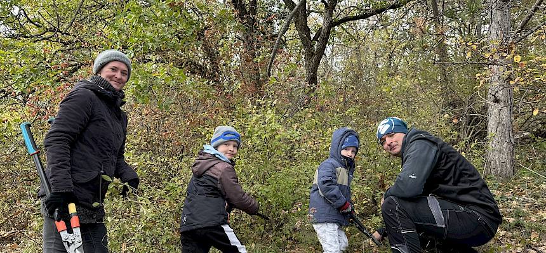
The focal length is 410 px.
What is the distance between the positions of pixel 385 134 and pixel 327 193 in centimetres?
79

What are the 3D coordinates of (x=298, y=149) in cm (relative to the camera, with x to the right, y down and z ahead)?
(30, 28, 491)

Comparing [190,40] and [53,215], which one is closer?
[53,215]

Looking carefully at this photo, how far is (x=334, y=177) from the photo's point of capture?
3.98 metres

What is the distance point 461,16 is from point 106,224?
21.8 ft

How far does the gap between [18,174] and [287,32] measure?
27.1ft

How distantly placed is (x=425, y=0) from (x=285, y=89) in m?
3.65

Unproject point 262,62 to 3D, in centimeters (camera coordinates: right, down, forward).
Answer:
(-17, -102, 649)

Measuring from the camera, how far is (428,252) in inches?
162

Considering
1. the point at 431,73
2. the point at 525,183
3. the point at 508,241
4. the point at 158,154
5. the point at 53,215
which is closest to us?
the point at 53,215

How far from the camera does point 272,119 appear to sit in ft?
14.4

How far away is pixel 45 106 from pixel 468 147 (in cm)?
611

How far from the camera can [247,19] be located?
23.4 feet

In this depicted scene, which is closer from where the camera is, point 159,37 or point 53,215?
point 53,215

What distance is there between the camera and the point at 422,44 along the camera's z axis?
7.41m

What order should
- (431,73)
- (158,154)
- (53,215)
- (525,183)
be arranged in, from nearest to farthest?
(53,215) < (158,154) < (525,183) < (431,73)

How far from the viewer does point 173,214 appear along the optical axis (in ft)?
13.9

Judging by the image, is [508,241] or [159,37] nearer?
[508,241]

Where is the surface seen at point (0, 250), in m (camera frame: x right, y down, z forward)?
(-3.86, 1.76, 5.77)

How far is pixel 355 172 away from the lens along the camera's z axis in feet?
17.0

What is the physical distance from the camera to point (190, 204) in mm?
3443

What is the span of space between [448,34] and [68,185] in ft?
22.8

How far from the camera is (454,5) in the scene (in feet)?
29.7
